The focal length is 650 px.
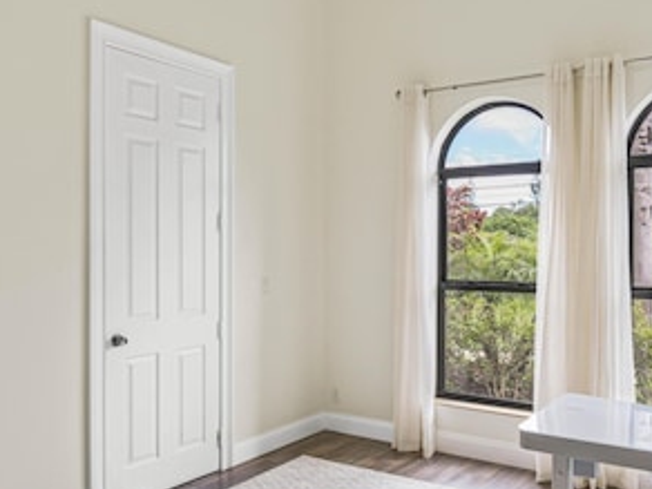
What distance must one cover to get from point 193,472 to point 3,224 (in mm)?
1869

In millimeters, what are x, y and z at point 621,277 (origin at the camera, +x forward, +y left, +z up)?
(3638, -1725, -194)

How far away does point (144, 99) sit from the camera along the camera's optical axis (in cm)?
385

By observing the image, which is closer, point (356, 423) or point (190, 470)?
point (190, 470)

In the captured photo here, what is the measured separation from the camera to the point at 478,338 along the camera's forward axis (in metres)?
4.53

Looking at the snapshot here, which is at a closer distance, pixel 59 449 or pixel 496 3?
pixel 59 449

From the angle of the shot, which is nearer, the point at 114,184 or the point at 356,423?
the point at 114,184

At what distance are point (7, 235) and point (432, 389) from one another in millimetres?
2747

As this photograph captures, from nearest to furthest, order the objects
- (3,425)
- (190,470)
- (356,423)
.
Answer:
(3,425)
(190,470)
(356,423)

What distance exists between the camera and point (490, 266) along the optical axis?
4476 millimetres

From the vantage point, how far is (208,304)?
13.9 ft

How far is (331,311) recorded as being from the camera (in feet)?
16.8

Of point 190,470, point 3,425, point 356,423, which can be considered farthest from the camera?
point 356,423

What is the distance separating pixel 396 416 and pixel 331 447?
523mm

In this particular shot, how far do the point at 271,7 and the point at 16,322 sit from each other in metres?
2.71

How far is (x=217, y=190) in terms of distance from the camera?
4.28 metres

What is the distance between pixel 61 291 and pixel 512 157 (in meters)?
2.88

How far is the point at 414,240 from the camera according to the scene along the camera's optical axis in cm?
446

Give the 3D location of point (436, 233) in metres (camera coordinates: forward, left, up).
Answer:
(4.59, -0.80, 0.08)

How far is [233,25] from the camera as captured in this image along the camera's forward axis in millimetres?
4387

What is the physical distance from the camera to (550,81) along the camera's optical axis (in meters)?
3.90

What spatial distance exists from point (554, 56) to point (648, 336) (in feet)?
5.99

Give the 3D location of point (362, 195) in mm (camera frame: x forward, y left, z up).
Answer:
(4908, -295, 370)
